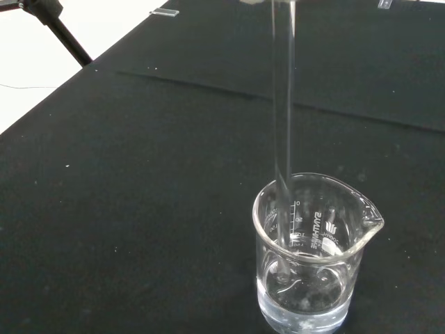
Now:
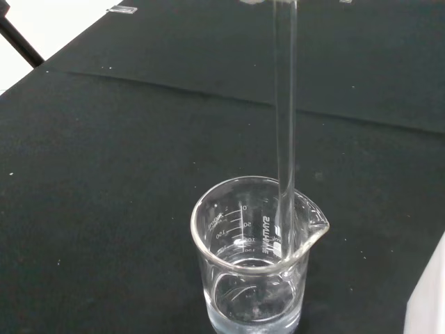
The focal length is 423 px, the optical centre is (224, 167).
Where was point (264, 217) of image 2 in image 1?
[316, 213]
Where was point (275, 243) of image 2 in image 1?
[325, 239]
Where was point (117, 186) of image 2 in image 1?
[166, 181]
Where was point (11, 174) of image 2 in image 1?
[67, 166]
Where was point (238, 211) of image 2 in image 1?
[292, 206]
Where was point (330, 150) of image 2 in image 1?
[372, 153]
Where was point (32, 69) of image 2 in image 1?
[81, 68]
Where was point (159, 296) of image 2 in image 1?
[210, 285]
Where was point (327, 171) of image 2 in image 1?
[369, 173]
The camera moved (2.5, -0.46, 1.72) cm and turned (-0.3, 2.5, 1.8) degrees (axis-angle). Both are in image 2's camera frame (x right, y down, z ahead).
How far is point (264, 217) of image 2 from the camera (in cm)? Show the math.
Same point in image 1: (316, 213)
Lens distortion: small
Without the rotation = (316, 213) rotated by (0.3, -2.5, -1.8) degrees = (298, 208)
Parallax in x = 298 - 264 = 34 px
Pixels from centre = 298 - 224 = 74 px
Depth = (focal length * move right - pixels from centre * move ahead) / parallax = (423 * 2.5 - 74 * 1.72) / 34 = (1057.5 - 127.28) / 34 = 930.22 / 34 = 27.4 cm
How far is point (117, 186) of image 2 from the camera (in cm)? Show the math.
Same point in image 1: (166, 181)
Lens distortion: small
Without the rotation = (166, 181) rotated by (0.3, -2.5, -1.8) degrees = (148, 181)
Parallax in x = 148 - 117 = 31 px
Pixels from centre = 148 - 224 = -76 px
Depth = (focal length * move right - pixels from centre * move ahead) / parallax = (423 * 2.5 - (-76) * 1.72) / 31 = (1057.5 - (-130.72)) / 31 = 1188.22 / 31 = 38.3 cm
